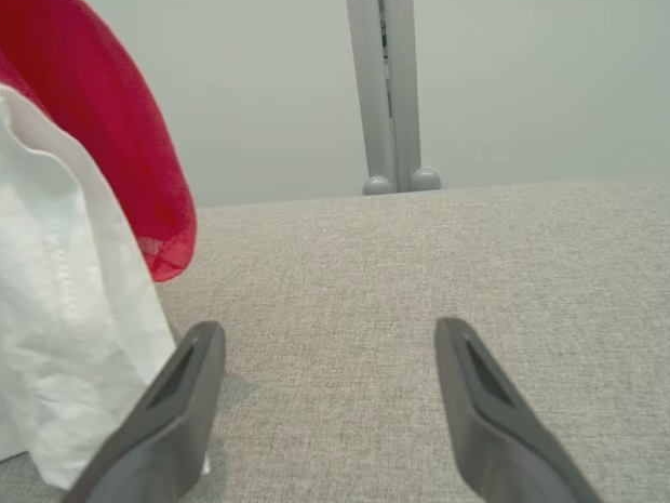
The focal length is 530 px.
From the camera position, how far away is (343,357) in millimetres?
237

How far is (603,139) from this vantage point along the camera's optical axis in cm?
69.1

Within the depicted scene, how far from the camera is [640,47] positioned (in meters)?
0.633

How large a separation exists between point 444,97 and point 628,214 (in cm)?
40.5

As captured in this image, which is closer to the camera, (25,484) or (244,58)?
(25,484)

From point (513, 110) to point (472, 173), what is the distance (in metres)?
0.093

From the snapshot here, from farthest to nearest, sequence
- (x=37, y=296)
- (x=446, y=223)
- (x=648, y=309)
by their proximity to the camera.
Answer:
1. (x=446, y=223)
2. (x=648, y=309)
3. (x=37, y=296)

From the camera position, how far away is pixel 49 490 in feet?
0.646

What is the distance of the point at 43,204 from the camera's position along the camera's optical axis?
0.504 ft

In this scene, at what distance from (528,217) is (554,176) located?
42.9 centimetres

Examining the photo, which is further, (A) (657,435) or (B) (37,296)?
(A) (657,435)

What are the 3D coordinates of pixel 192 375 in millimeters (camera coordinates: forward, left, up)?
(90, 24, -21)

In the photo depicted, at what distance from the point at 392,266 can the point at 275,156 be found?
1.567 feet

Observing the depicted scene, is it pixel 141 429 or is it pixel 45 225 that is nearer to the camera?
pixel 141 429

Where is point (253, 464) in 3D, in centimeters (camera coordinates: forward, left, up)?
(19.5, 3.1, -8.0)

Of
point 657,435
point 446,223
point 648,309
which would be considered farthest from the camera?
point 446,223

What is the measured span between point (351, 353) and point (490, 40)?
1.739 ft

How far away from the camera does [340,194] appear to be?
76.1 cm

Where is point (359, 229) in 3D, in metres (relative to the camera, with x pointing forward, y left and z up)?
(0.349, -0.016, 0.013)

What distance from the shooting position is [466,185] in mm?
744

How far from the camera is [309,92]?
0.694 m

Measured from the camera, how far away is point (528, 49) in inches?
25.48

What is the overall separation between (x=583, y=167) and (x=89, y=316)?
692 mm
